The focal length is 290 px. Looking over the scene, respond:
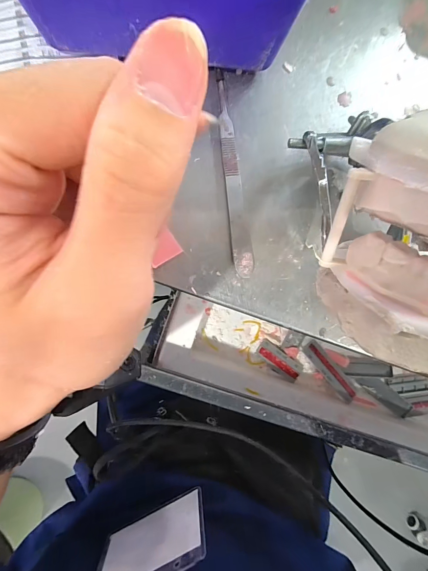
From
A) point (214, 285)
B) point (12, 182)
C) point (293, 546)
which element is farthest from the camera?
point (293, 546)

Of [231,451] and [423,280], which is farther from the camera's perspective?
[231,451]

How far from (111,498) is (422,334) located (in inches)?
13.45

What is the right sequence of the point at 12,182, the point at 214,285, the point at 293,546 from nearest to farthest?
the point at 12,182
the point at 214,285
the point at 293,546

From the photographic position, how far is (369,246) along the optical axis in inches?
4.83

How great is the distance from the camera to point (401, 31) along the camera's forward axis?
0.201 m

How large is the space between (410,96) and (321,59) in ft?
0.221

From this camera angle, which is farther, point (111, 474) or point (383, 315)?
point (111, 474)

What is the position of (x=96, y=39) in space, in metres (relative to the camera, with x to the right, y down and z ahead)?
(-0.062, -0.131, 0.156)

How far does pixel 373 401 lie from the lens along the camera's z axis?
386mm

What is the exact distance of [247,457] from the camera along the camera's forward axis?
1.105 feet

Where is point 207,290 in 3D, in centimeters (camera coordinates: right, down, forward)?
(-0.4, 0.3, 18.6)

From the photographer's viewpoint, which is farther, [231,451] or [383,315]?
[231,451]

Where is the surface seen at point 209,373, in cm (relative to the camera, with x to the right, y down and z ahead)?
(-0.5, 9.7, 32.4)

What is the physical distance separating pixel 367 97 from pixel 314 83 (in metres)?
0.038

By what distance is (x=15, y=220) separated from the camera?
6.4 cm

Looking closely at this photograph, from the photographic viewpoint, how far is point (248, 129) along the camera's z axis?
0.187 m

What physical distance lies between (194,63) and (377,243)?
9.7cm

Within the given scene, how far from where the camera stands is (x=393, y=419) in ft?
1.235

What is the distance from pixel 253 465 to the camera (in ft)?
1.096

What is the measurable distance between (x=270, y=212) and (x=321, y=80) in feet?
0.313

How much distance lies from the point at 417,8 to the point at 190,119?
0.258 metres

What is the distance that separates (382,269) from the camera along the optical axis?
11.9cm
